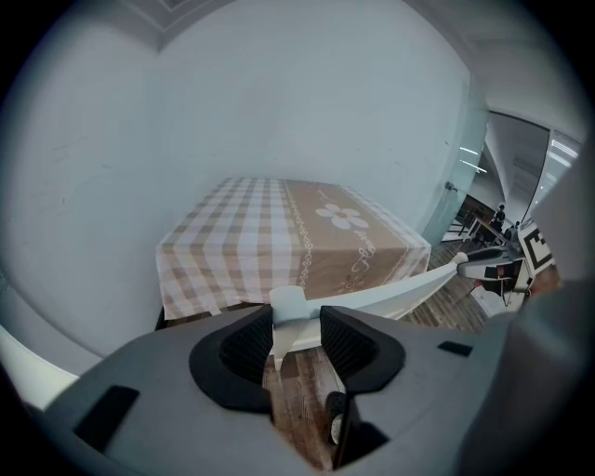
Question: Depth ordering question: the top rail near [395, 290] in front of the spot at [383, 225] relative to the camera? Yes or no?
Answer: Yes

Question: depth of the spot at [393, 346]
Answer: 36 millimeters

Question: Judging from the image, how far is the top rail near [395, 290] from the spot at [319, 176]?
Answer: 866 millimeters

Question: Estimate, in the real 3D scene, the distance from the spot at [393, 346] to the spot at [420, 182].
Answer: 1627 millimeters

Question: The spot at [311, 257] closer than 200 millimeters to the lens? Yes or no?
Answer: No

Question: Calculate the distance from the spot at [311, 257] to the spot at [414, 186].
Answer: 1395 millimeters

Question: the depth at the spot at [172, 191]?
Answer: 697 millimeters

